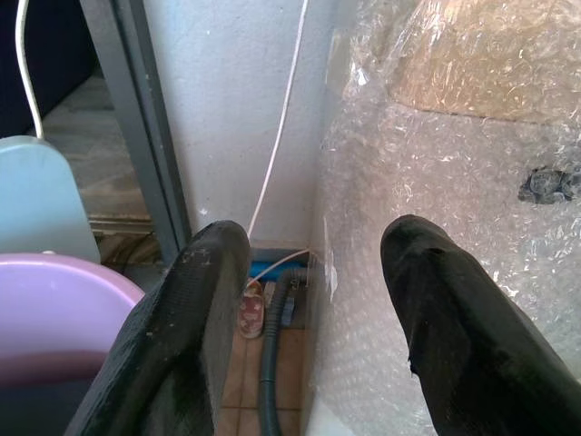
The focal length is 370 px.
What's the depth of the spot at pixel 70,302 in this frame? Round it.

33 centimeters

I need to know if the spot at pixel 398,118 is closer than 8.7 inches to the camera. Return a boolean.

true

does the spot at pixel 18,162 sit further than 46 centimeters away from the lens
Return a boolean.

false

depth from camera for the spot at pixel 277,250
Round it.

98 centimeters

